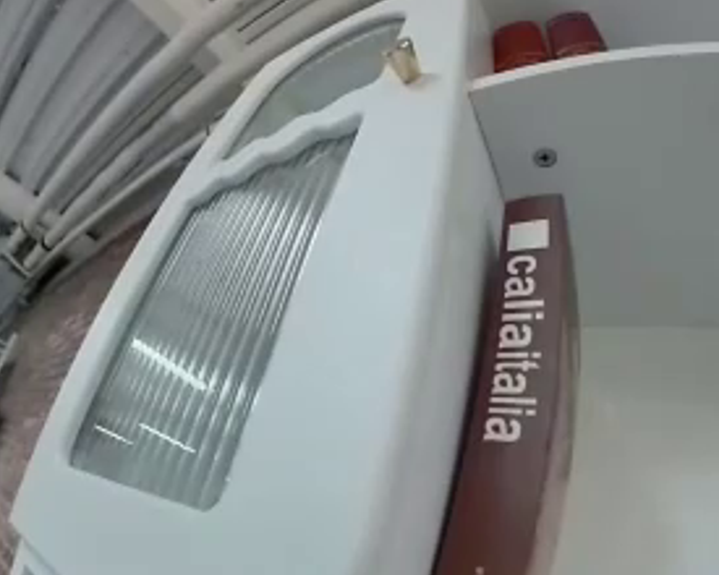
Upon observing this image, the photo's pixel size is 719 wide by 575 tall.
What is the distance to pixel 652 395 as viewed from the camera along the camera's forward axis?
28.8cm

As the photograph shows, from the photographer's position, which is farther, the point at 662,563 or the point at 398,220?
the point at 662,563

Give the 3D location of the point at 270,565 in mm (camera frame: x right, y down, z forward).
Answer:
(-27, 85, 99)

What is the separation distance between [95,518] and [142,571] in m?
0.057

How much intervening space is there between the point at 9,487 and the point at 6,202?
210.5 cm

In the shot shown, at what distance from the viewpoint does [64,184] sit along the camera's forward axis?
5.579ft

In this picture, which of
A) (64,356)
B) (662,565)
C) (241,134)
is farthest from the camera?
(64,356)

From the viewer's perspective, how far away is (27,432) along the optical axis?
3.859ft

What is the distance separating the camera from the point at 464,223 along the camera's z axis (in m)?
0.182

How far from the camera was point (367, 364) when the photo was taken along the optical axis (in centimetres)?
12.5

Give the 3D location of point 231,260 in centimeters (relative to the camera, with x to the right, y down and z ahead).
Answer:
(-8.0, -2.0, 25.0)

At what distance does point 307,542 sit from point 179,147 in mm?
1646

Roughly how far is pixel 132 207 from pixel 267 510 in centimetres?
212.7

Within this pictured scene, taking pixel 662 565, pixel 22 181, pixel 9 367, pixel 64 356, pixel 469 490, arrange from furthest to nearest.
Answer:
pixel 22 181, pixel 9 367, pixel 64 356, pixel 662 565, pixel 469 490

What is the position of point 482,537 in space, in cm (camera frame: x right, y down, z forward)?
(4.5, 8.1, 11.5)

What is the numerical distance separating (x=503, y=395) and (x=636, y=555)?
21.2 cm

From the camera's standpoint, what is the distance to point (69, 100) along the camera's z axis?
1.779m

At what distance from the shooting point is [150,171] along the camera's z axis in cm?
155.9

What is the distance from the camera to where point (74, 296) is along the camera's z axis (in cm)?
184.1

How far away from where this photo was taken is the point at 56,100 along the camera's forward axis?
70.15 inches

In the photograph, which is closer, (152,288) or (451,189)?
(451,189)

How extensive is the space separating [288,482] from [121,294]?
26.8cm

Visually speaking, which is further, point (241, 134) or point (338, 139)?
point (241, 134)
